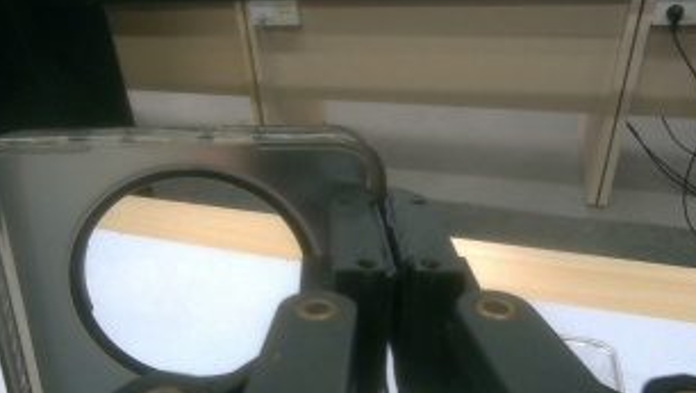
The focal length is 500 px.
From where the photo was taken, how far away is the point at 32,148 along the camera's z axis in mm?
123

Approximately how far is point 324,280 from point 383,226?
0.020 m

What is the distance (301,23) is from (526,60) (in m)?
0.732

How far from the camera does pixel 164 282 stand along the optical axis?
1.491ft

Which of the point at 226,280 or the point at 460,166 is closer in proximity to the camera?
the point at 226,280

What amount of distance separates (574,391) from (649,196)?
1.928 metres

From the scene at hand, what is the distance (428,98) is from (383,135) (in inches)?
23.00

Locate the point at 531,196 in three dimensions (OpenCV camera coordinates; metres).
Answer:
(0.645, 0.000, 1.767)

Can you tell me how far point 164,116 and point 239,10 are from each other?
1.174 m

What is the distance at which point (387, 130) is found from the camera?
2311mm

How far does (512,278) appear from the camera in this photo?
1.436 ft

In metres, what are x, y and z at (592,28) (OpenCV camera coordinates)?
(0.698, -0.482, 1.426)

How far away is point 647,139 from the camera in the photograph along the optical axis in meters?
1.979

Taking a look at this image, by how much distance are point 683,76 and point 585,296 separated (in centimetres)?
127.9

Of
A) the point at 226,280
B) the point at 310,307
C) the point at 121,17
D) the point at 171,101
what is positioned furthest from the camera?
the point at 171,101

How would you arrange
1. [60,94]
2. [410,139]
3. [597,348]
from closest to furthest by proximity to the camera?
[597,348]
[60,94]
[410,139]

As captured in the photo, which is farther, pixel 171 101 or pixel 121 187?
pixel 171 101

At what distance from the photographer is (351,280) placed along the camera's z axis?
0.079 metres

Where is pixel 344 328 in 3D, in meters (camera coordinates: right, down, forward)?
(-0.001, 0.018, 0.067)

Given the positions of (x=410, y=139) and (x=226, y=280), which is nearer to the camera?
(x=226, y=280)

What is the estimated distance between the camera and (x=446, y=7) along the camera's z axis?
4.938 ft

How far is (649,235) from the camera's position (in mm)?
1530

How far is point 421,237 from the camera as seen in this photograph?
8.9 cm
